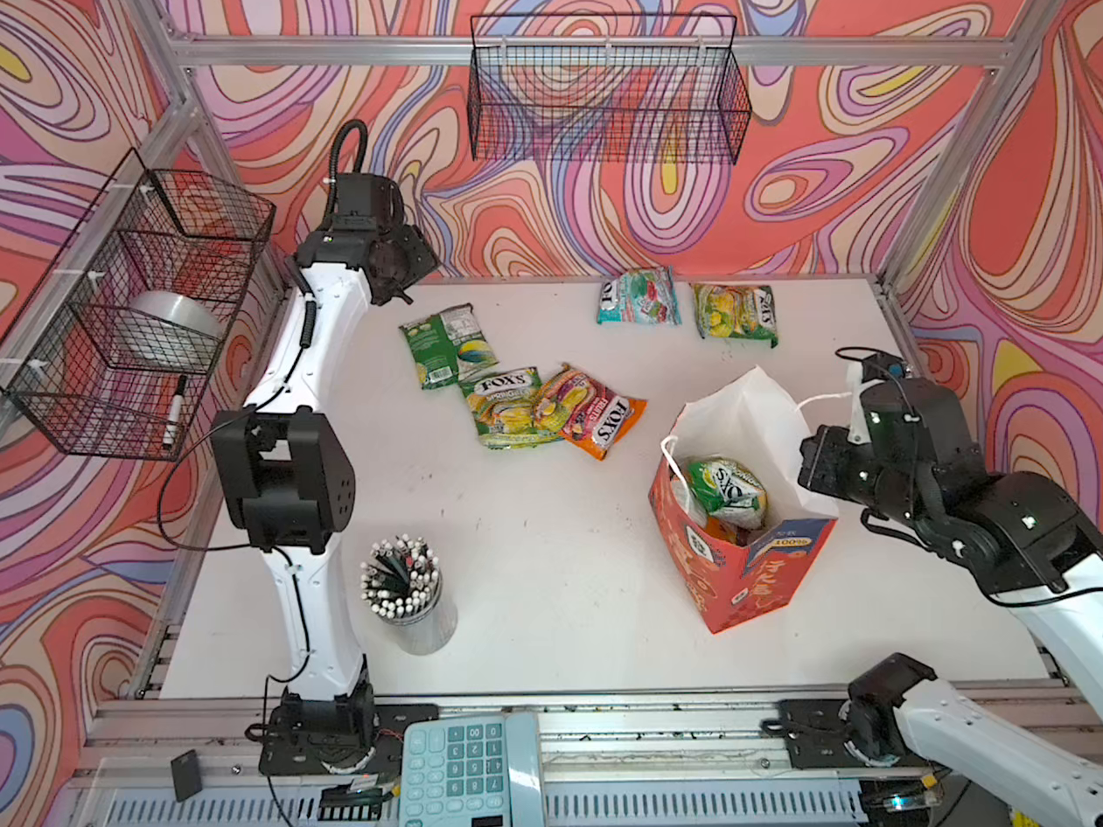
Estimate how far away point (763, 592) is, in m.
0.788
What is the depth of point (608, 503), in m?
0.950
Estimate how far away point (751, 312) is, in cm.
114.3
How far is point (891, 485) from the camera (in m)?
0.544
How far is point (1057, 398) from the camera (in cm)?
85.4
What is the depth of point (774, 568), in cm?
73.9
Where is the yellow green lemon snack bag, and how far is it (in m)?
(723, 312), 1.140 m
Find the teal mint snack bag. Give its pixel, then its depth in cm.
(646, 296), 117.2 cm
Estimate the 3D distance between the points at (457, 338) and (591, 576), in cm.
46.1
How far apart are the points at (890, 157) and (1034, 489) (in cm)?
79.1
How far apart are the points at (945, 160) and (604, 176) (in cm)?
57.2
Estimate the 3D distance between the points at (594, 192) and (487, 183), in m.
0.190
